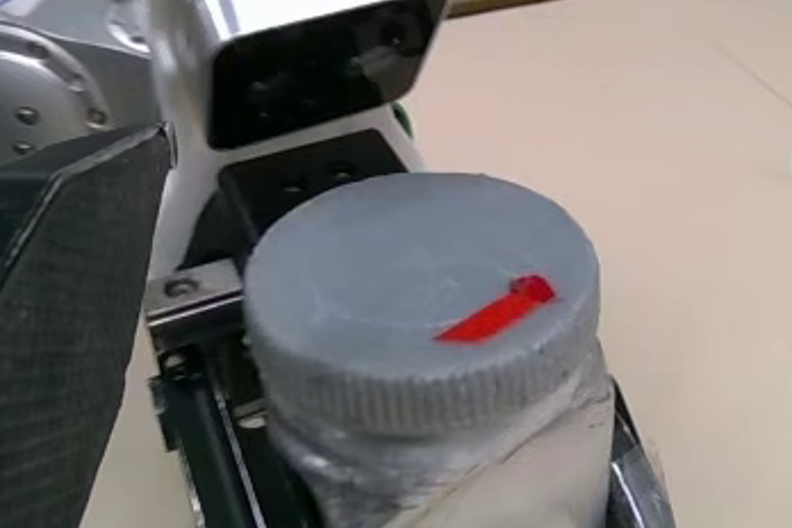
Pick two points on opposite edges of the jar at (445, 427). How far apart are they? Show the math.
Real span: about 4.1 cm
Edge pixels: (269, 427), (613, 427)
Span in the image = 613 - 269 = 344 px
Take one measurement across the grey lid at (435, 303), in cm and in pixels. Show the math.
Real span: about 4.0 cm
Edge pixels: (246, 303), (597, 303)
Span in the image = 597 - 246 = 351 px
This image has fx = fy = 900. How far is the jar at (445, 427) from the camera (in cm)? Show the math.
Depth = focal length * real span / span in the image = 900 * 4.1 / 344 = 10.7 cm
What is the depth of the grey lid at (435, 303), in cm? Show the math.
Depth = focal length * real span / span in the image = 900 * 4.0 / 351 = 10.3 cm
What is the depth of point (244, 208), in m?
0.153
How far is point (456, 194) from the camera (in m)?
0.124
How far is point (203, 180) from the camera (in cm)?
16.3
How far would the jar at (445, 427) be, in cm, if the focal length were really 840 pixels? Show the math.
Depth = focal length * real span / span in the image = 840 * 4.1 / 344 = 10.0 cm
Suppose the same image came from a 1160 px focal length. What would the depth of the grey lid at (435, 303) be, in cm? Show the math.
Depth = focal length * real span / span in the image = 1160 * 4.0 / 351 = 13.2 cm
